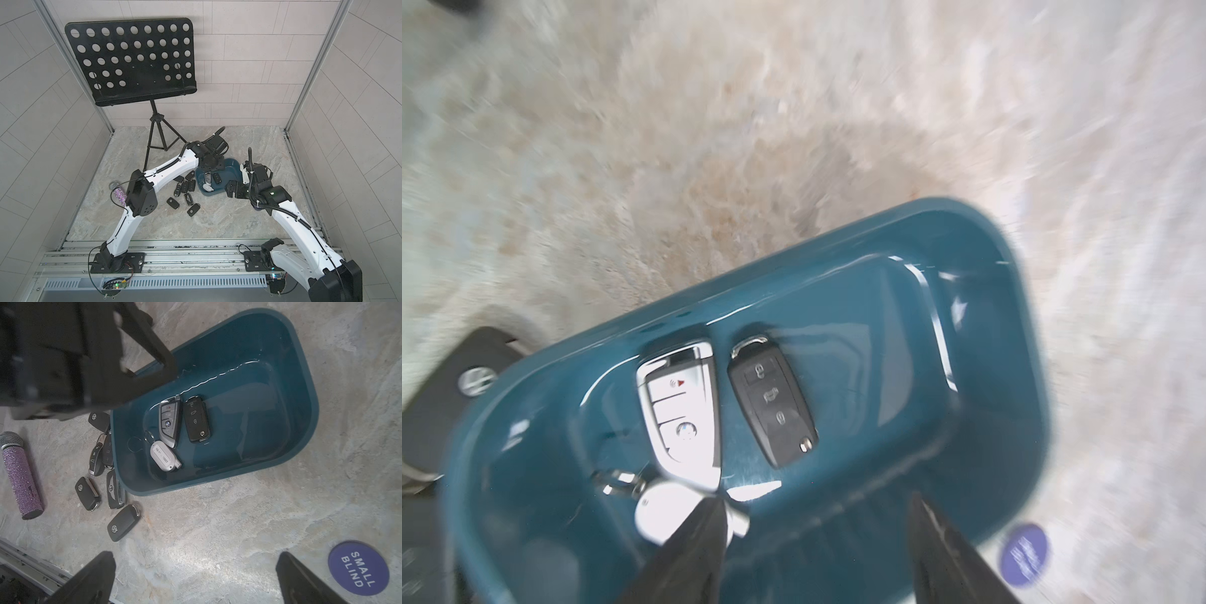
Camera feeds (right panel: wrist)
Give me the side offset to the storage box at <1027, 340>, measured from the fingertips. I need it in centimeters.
10.5 to the right
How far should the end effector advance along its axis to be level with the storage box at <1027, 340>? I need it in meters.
0.084
